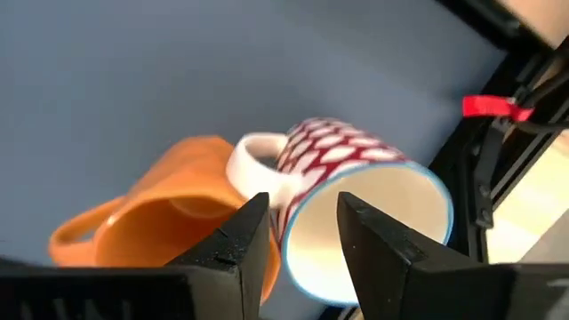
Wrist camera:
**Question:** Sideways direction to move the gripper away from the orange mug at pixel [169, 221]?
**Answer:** Right

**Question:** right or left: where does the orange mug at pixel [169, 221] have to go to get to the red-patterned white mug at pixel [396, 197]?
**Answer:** Right

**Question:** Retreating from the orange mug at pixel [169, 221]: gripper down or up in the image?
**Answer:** Up

